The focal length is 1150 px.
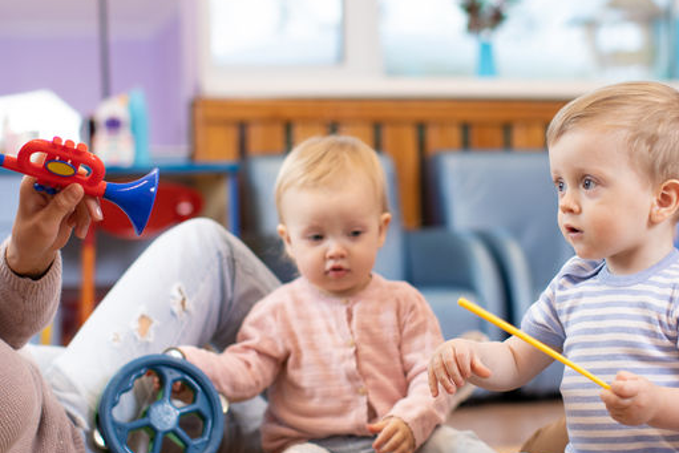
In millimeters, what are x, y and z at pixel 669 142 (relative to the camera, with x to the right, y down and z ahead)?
(333, -85, 1141)

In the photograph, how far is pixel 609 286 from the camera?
45.7 inches

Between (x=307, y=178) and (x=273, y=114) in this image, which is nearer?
(x=307, y=178)

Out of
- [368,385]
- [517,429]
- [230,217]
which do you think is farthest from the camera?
[230,217]

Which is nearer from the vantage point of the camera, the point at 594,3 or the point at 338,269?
the point at 338,269

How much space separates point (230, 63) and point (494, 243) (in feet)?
3.88

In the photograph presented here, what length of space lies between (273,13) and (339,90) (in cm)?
41

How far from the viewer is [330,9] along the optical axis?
3.74 meters

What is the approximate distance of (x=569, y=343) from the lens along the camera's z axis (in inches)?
46.2

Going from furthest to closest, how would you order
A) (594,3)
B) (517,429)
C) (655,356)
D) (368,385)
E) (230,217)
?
1. (594,3)
2. (230,217)
3. (517,429)
4. (368,385)
5. (655,356)

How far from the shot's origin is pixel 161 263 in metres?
1.54

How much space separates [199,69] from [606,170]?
2.51 meters

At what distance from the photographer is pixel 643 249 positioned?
115 centimetres

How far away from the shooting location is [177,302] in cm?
153

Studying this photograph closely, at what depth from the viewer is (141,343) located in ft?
4.88

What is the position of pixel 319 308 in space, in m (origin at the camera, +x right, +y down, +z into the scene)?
(-0.03, 0.11, 1.49)

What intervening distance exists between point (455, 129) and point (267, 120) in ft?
1.92

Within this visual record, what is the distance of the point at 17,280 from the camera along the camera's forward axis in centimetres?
129

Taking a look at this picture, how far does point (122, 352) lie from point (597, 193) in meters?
0.65

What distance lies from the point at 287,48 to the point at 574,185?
104 inches

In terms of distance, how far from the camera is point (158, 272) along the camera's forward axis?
60.2 inches

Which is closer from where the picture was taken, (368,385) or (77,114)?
(368,385)

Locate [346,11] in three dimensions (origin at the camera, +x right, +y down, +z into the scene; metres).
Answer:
(0.02, -0.69, 3.72)
